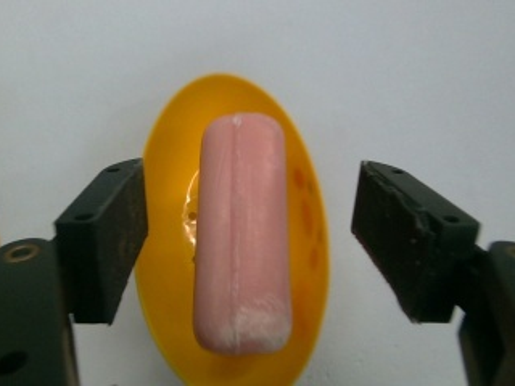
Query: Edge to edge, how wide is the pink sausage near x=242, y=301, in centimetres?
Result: 2.8 centimetres
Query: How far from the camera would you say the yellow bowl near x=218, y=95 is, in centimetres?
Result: 15.5 centimetres
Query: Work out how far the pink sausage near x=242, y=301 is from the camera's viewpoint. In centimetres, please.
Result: 9.7 centimetres
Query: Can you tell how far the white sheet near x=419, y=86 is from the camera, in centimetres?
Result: 22.0 centimetres
